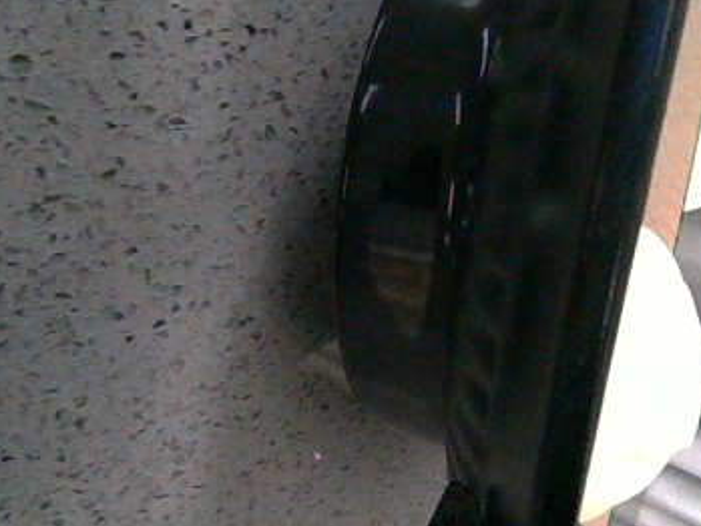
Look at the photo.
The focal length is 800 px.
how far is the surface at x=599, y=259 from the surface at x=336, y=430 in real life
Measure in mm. About 180 mm apart.
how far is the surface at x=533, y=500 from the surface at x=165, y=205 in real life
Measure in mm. About 102 mm apart.
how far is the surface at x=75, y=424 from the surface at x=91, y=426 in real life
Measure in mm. About 4 mm apart.
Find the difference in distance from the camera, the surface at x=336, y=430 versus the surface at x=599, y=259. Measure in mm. Approximately 171 mm.
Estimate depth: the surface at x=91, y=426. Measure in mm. Somewhere near 155 mm.
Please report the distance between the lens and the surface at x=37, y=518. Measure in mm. The surface at x=37, y=518 sits about 151 mm away.
